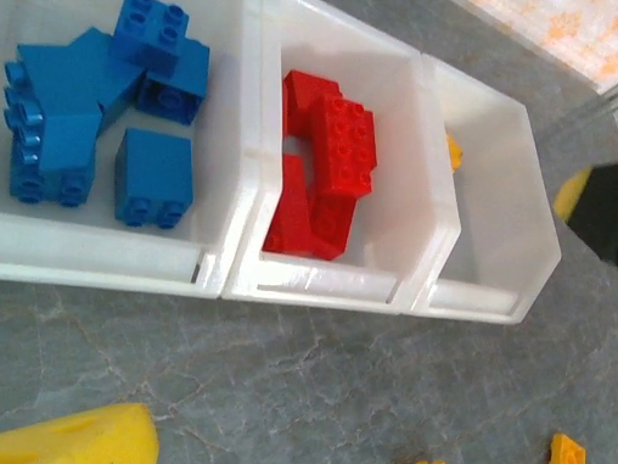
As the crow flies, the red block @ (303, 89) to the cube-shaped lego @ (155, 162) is 5 inches.
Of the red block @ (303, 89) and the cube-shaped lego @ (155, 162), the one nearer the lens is the cube-shaped lego.
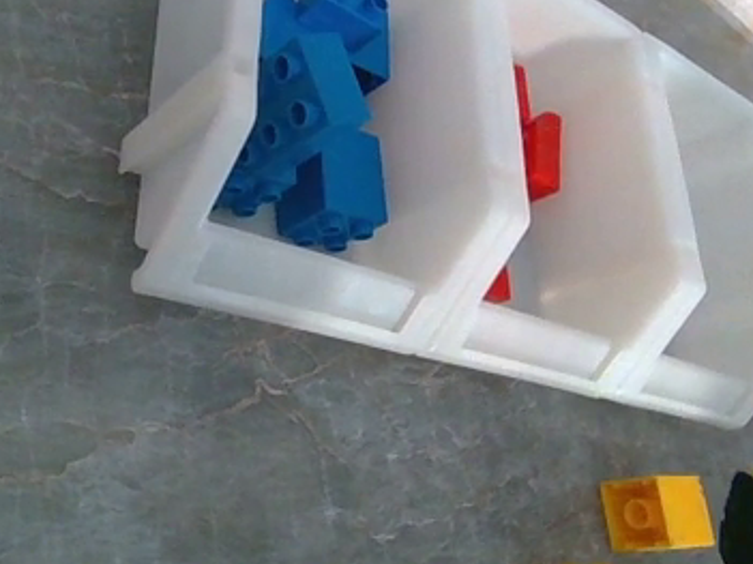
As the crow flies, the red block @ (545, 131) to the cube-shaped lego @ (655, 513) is 7 inches.
